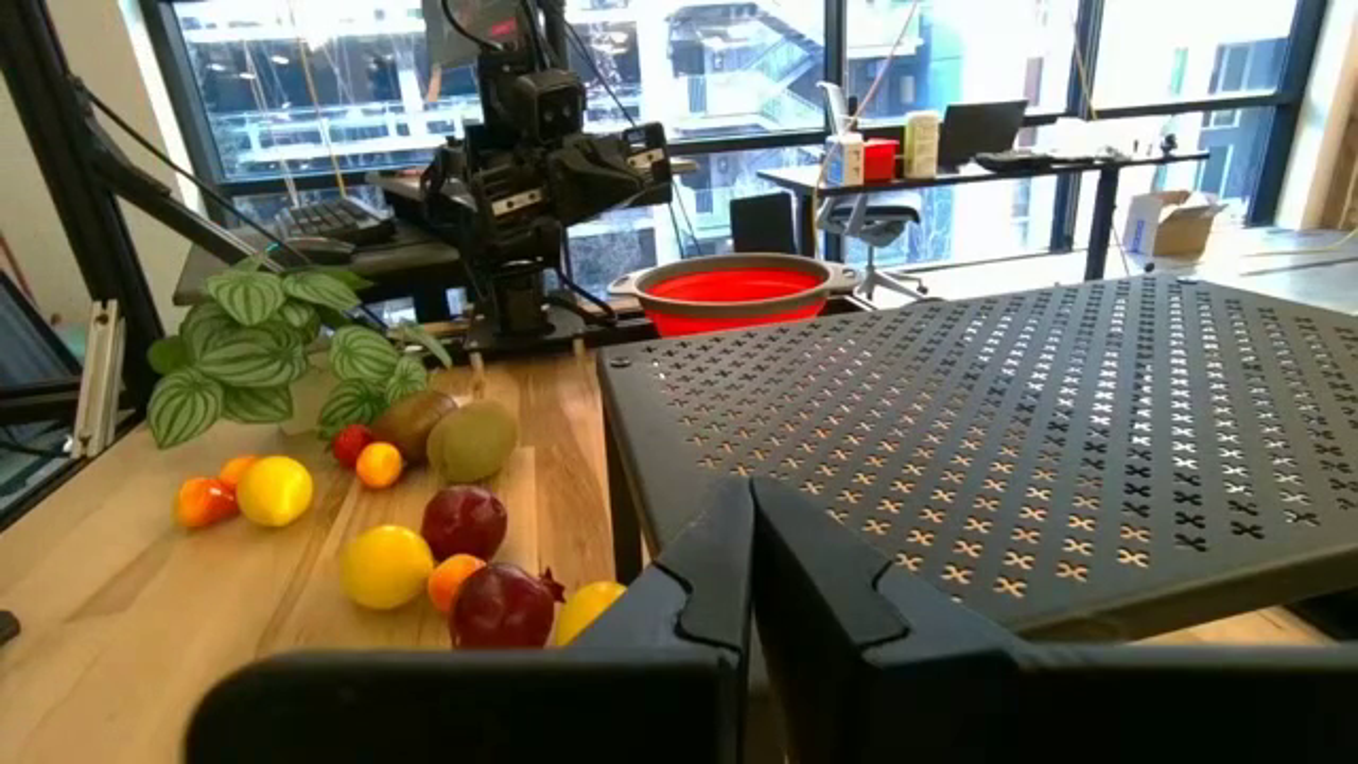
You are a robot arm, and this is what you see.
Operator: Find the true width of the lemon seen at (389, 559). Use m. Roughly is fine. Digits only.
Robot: 0.05
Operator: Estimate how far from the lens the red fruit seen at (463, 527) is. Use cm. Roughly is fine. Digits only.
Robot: 40
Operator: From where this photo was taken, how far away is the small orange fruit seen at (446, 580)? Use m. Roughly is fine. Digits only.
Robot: 0.36
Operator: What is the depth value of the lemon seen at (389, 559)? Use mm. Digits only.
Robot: 365
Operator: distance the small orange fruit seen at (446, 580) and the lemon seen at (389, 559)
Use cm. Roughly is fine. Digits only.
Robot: 4
